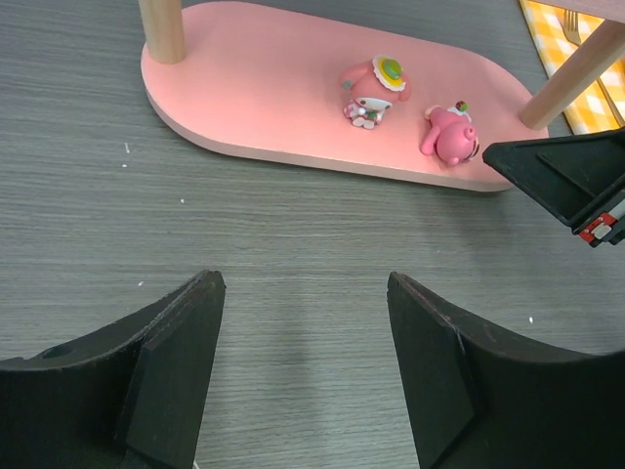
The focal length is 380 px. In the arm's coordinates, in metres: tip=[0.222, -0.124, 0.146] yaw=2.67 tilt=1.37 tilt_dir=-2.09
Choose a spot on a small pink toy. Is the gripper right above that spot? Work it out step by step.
Small pink toy: pixel (378, 83)
Going straight down, the gripper lands at: (266, 352)
Error right in the picture ≈ 0.067 m
Error up in the picture ≈ 0.184 m
Picture right, in the arm's axes = (cos(yaw), sin(yaw)) = (cos(2.67), sin(2.67)) = (-0.891, 0.454)
Picture up, in the arm's axes = (-sin(yaw), cos(yaw)) = (-0.454, -0.891)
Move = error right · picture right + error up · picture up = 0.067 · (-0.891, 0.454) + 0.184 · (-0.454, -0.891) = (-0.143, -0.134) m
Target = tip + move = (0.222, -0.124) + (-0.143, -0.134) = (0.079, -0.258) m
Length of the move = √((-0.143)² + (-0.134)²) = 0.196 m
Lined up (within 0.02 m)? 0.196 ≥ 0.02, so no
